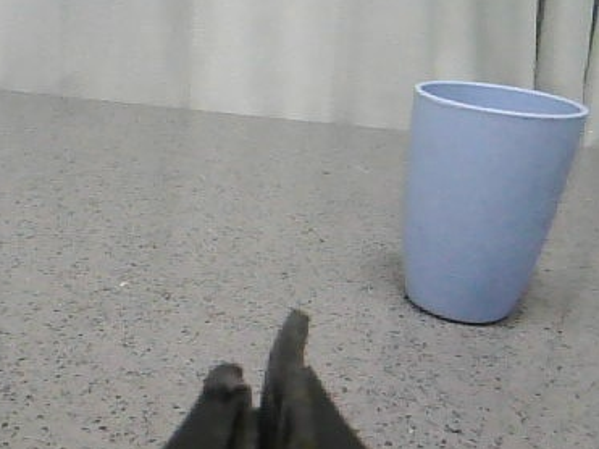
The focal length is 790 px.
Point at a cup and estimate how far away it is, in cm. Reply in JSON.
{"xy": [493, 147], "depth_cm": 34.1}
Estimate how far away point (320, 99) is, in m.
0.780
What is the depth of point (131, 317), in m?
0.354
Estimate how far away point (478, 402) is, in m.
0.318
